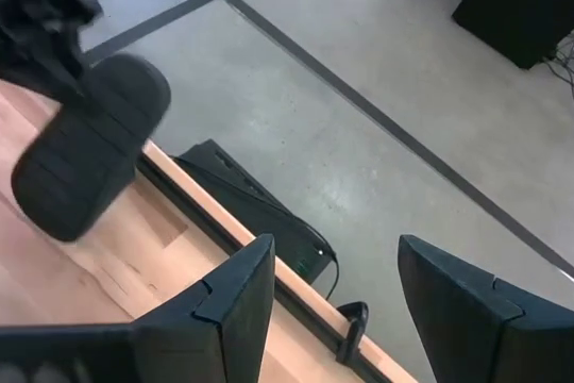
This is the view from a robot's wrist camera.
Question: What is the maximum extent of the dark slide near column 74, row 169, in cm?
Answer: approx. 19.6 cm

